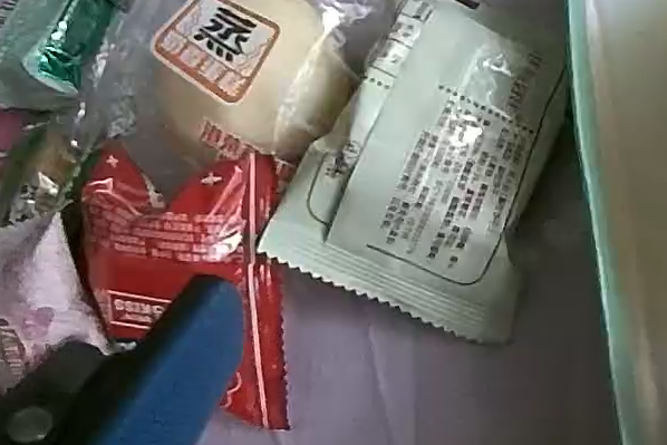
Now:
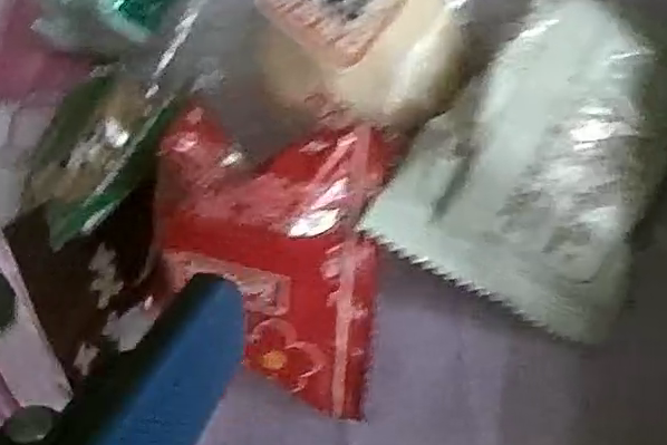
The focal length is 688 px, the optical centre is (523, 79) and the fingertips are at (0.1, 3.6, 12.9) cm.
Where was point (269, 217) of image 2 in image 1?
[178, 249]
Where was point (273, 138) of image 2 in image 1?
[180, 175]
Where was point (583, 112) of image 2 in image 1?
[454, 119]
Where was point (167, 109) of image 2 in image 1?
[89, 158]
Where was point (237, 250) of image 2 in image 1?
[155, 283]
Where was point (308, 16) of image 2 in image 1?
[196, 56]
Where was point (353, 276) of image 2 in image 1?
[257, 296]
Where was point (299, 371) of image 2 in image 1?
[226, 388]
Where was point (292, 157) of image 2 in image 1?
[192, 192]
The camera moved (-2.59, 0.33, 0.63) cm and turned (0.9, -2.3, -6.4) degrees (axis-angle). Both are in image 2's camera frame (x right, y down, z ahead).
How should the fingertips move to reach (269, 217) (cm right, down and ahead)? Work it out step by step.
Match in image 1: (178, 249)
Lens distortion: too large to triangulate
Depth: about 14.9 cm
Right of the camera: about -5.9 cm
Down from the camera: about 3.2 cm
Offset = (right, down, depth) - fingertips = (-5.9, 3.2, 14.9) - (0.1, 3.6, 12.9) = (-6.0, -0.4, 2.0) cm
If I closed now, would that point be between the fingertips? no
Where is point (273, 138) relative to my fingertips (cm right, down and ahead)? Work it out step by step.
Match in image 1: (180, 175)
Lens distortion: too large to triangulate
Depth: about 16.8 cm
Right of the camera: about -6.4 cm
Down from the camera: about 1.5 cm
Offset = (right, down, depth) - fingertips = (-6.4, 1.5, 16.8) - (0.1, 3.6, 12.9) = (-6.5, -2.1, 3.9) cm
If I closed now, would that point be between the fingertips? no
